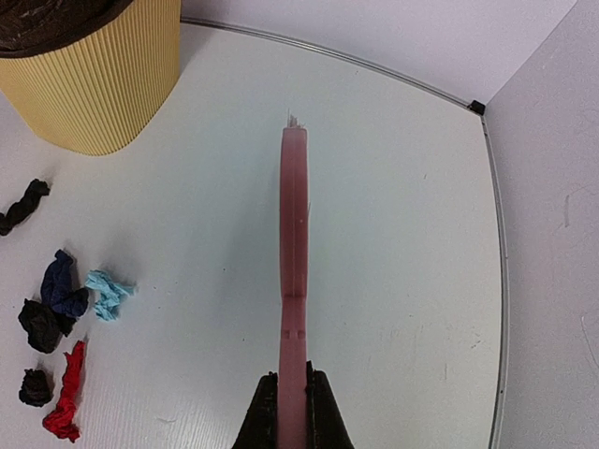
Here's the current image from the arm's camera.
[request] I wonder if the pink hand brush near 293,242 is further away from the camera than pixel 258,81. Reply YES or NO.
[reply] NO
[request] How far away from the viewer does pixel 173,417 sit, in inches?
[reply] 9.9 inches
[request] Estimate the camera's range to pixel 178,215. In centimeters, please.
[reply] 33.4 centimeters
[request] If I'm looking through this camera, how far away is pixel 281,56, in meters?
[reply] 0.469 meters
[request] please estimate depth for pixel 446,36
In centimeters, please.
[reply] 44.3 centimeters
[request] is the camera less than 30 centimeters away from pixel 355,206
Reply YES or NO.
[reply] NO
